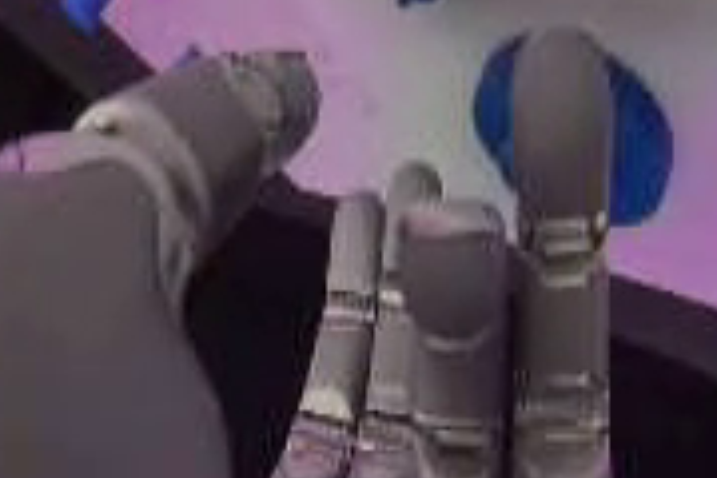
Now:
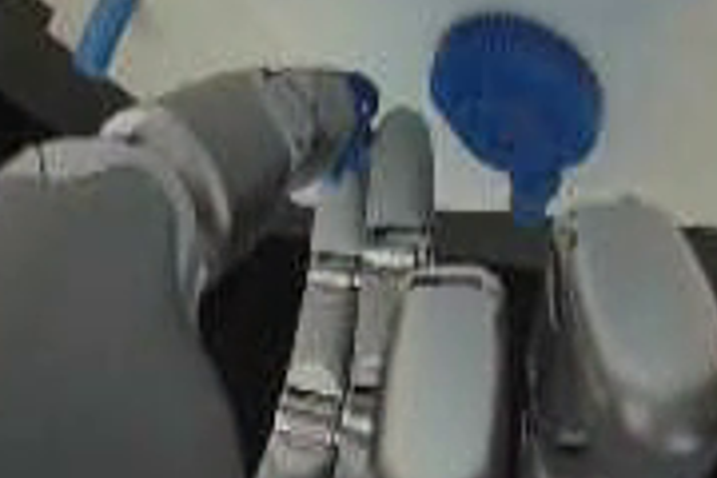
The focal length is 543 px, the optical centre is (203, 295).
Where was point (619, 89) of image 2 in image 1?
[694, 166]
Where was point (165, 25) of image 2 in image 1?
out of view
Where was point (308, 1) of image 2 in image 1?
out of view
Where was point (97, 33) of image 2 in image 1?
out of view
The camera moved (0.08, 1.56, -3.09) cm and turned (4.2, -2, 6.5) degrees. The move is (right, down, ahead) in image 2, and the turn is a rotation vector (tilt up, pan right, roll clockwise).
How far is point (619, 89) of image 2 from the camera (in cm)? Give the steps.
Match in image 1: (694, 166)
Lens distortion: too large to triangulate
Depth ≈ 13.8 cm
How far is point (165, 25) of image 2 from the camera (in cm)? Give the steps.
Match in image 1: out of view, so can't triangulate
Depth ≈ 26.6 cm
